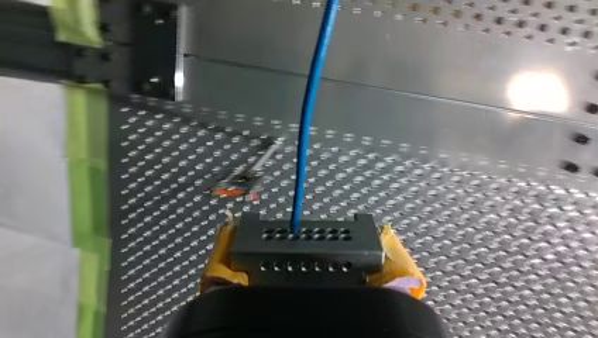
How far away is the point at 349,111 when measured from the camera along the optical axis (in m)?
0.45

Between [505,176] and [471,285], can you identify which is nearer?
[505,176]

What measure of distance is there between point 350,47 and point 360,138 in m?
0.09

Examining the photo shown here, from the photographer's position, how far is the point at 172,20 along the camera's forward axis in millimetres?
436

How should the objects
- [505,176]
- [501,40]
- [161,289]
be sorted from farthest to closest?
[161,289] > [505,176] > [501,40]

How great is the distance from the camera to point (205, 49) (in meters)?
0.45

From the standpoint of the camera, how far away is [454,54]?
1.359 ft

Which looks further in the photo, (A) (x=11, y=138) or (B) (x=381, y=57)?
(A) (x=11, y=138)

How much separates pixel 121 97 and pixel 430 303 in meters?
0.43

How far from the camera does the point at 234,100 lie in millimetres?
459

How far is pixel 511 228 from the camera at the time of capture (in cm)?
46.1

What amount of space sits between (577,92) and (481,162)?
0.11 m

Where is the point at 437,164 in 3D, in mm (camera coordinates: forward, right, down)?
(450, 145, -18)

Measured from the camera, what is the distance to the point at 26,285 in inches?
23.24

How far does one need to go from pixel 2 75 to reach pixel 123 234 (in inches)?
9.03

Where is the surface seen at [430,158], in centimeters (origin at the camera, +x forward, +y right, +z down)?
(44.9, 13.7, -2.4)

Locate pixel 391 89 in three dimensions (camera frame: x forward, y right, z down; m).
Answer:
(0.434, 0.092, -0.094)

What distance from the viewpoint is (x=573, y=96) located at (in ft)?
1.35

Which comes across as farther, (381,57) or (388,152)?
(388,152)

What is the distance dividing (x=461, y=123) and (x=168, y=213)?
348mm

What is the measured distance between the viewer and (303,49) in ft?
1.42

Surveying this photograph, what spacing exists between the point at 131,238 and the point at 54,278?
0.14 meters

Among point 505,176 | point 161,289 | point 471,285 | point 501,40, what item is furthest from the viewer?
point 161,289
